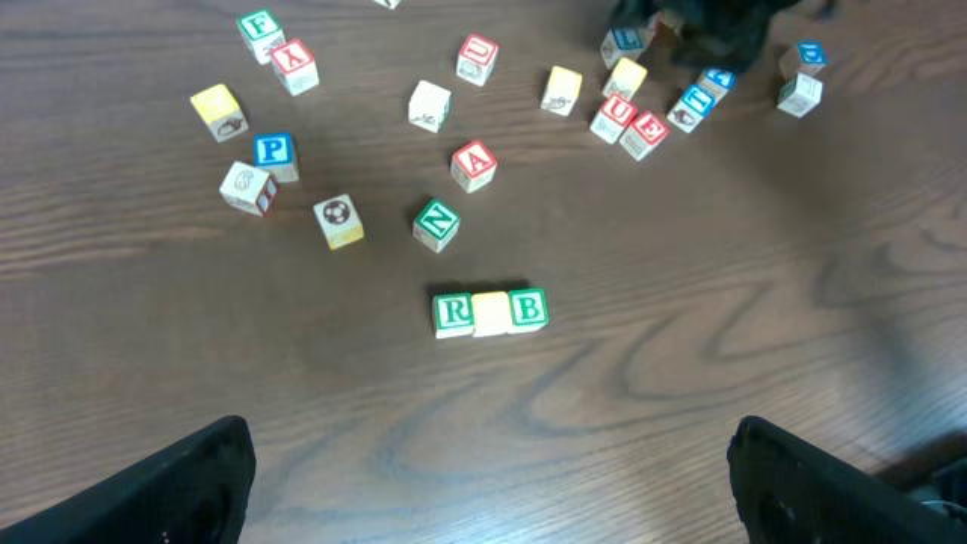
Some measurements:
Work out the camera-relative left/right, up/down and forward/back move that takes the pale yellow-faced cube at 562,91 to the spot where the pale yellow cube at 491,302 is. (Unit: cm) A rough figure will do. 7 cm left / 20 cm down / 7 cm back.
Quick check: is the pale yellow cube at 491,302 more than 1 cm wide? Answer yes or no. Yes.
